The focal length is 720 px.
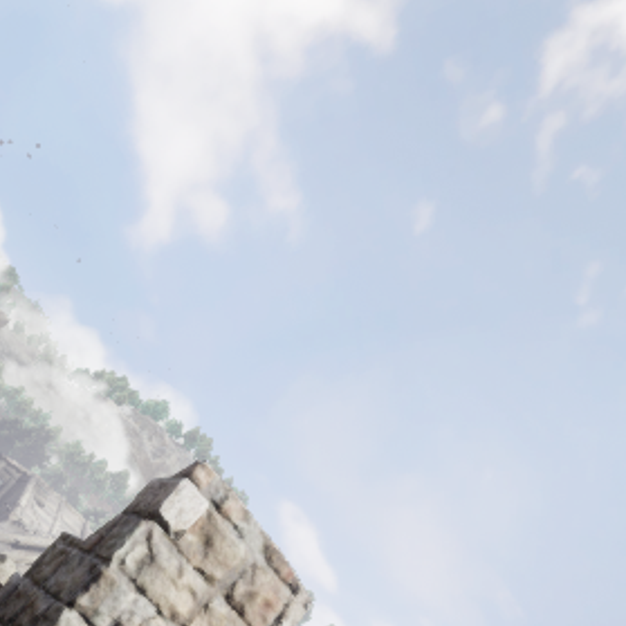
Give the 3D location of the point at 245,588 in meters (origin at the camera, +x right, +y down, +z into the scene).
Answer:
(-0.42, 1.80, 4.43)

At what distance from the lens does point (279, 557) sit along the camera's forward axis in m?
4.60

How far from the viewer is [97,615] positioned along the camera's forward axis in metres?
3.88

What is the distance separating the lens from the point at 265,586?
452cm

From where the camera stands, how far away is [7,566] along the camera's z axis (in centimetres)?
657

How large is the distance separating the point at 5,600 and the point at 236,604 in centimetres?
174

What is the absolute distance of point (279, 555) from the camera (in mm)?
4608

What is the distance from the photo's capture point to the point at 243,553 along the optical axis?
4470mm

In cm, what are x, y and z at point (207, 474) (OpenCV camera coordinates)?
(-67, 104, 444)

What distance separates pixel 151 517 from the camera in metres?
4.18

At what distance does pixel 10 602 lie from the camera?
4.50 m

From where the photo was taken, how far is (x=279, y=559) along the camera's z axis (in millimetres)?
4601

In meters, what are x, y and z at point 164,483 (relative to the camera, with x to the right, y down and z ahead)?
(-0.95, 1.11, 4.46)
